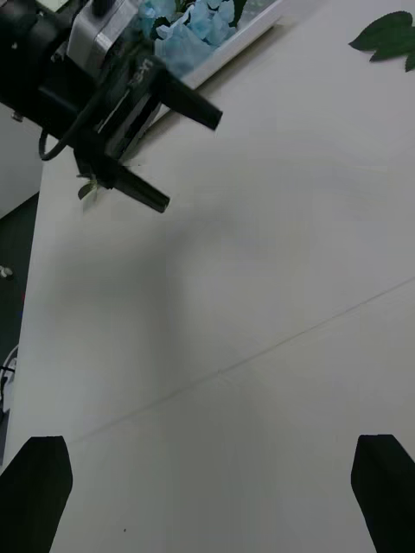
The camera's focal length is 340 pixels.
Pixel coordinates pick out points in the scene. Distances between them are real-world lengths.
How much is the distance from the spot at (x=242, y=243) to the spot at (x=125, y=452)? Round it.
9 in.
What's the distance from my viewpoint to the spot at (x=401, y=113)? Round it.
13 in.
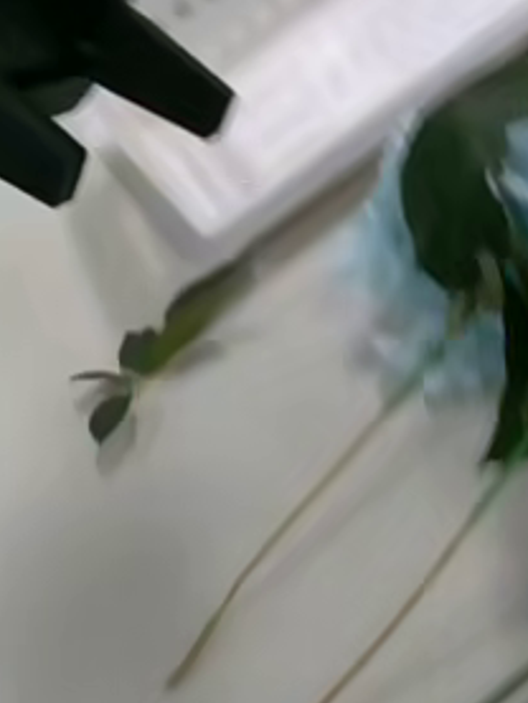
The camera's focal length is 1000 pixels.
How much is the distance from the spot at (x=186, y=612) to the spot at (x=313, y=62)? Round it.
18 in.
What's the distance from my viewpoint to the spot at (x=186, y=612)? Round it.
19 in.
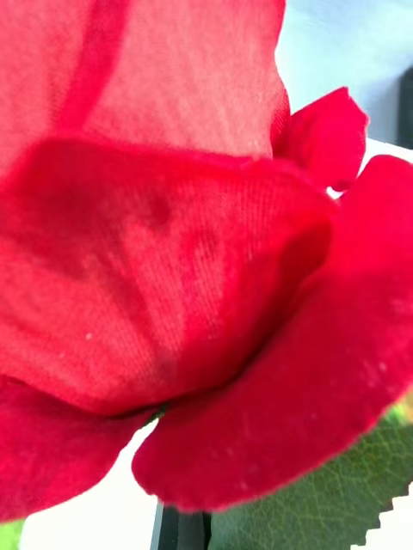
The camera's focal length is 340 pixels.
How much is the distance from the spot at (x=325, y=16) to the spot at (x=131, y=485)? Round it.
77 in.
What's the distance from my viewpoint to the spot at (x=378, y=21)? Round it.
64 in.
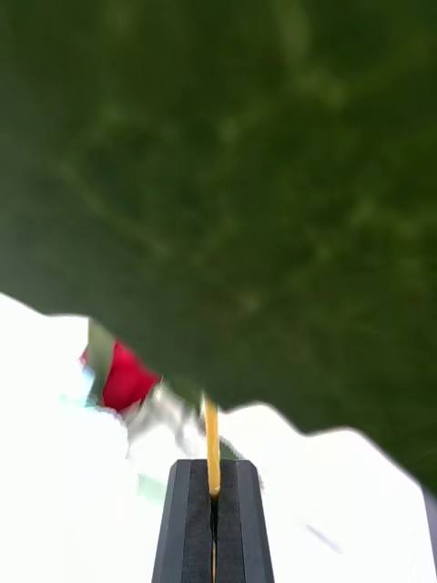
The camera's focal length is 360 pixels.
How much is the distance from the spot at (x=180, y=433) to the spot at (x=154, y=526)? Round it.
3 in.
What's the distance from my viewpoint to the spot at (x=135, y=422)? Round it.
13 in.
